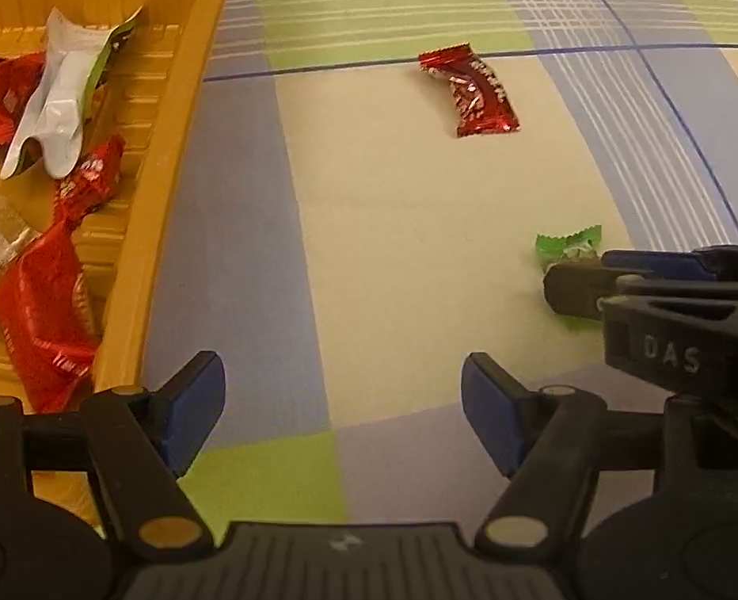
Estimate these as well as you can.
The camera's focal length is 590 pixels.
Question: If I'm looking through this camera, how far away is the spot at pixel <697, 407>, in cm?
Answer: Around 8.9cm.

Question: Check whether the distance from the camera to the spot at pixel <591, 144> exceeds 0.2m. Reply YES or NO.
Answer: YES.

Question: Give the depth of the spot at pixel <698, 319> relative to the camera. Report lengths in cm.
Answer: Around 12.5cm.

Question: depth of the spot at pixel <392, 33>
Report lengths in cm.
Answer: Around 29.3cm.

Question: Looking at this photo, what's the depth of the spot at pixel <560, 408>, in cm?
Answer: Around 9.7cm.

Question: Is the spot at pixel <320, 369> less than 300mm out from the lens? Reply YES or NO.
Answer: YES.

